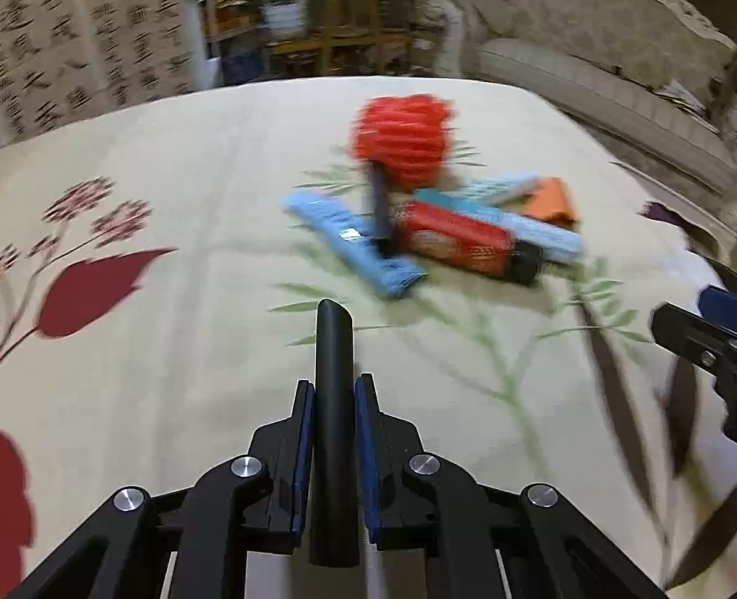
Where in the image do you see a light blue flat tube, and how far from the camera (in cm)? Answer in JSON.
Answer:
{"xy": [346, 246], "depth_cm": 17.5}

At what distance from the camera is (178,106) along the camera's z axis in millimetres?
319

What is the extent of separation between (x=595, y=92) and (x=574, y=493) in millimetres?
1611

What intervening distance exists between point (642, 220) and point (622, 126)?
1413mm

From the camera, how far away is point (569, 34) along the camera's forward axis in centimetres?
147.0

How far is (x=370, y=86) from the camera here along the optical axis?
350 millimetres

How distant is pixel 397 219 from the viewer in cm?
18.0

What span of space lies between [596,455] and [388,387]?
0.292ft

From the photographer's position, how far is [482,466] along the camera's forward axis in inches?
4.75

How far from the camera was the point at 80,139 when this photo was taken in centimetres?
28.4

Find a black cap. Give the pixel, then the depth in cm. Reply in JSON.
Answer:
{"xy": [524, 263], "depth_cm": 16.3}

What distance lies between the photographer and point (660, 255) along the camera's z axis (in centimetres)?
20.2

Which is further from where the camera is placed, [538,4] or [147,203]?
[538,4]

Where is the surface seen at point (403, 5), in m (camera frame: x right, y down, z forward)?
(0.158, -1.093, 1.130)

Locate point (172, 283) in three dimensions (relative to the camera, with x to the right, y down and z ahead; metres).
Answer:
(-0.093, -0.007, 0.166)

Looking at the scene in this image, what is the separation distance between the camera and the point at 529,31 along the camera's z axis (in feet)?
5.190

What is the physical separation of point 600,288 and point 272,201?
18.9cm

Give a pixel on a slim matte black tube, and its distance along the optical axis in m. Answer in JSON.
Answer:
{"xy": [333, 408], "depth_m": 0.117}

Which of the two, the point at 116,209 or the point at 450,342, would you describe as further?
the point at 116,209

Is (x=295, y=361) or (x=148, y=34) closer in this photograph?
(x=295, y=361)
